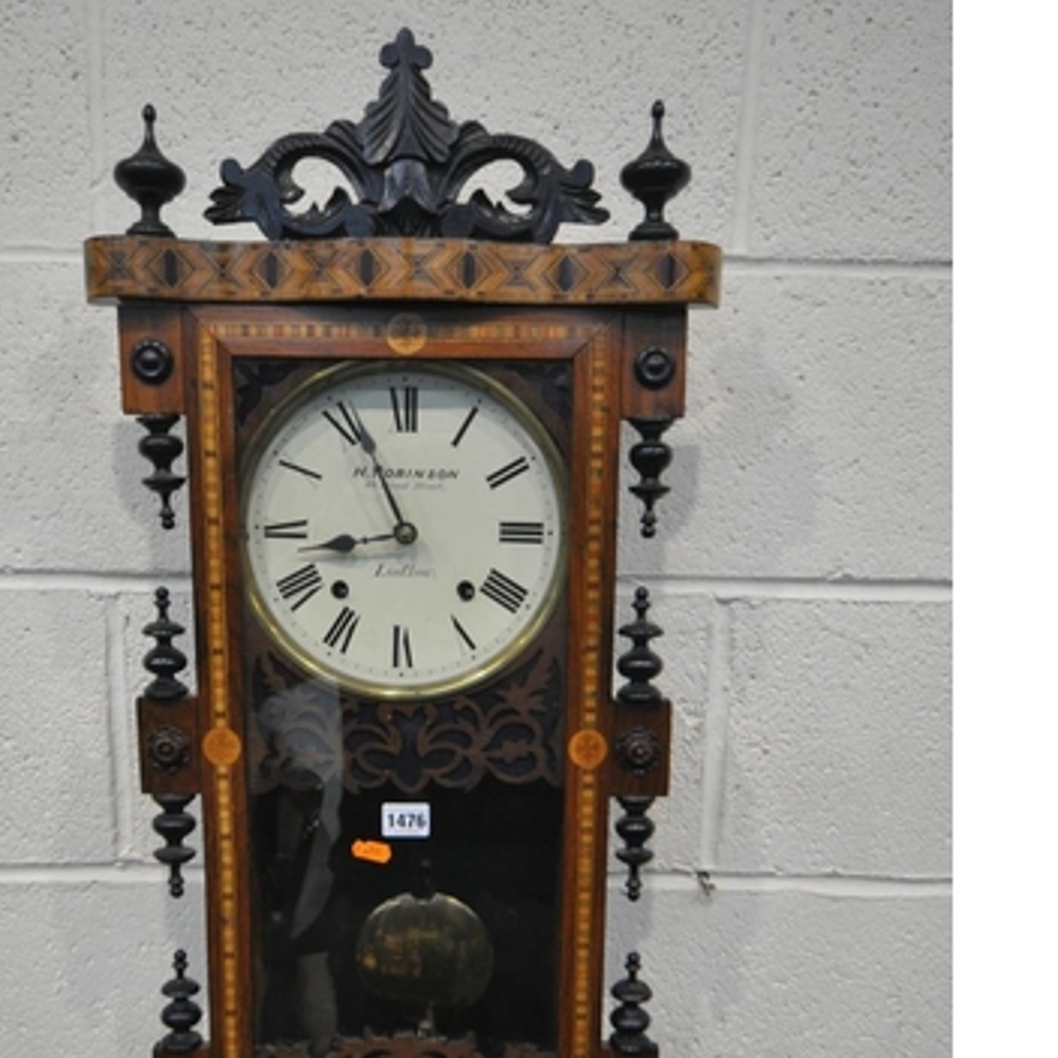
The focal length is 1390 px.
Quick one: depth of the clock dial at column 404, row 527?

96 centimetres

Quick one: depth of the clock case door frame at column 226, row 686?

96 centimetres

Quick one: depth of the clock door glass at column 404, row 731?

97 centimetres

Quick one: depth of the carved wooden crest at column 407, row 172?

93 centimetres

